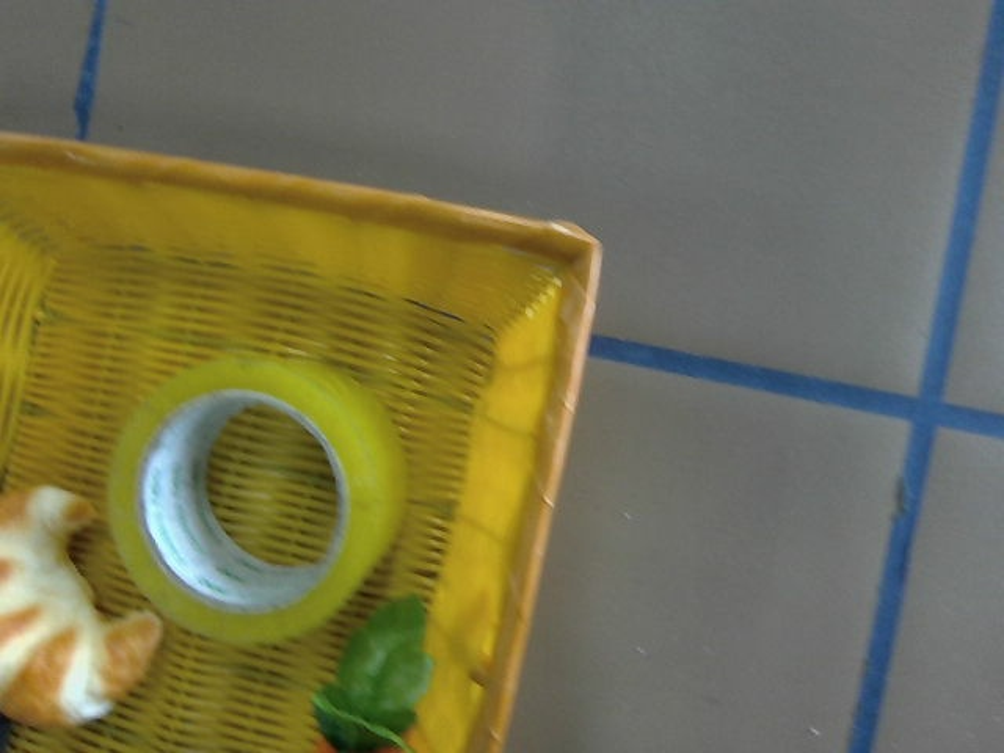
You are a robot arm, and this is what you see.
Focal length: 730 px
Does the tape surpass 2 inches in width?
Yes
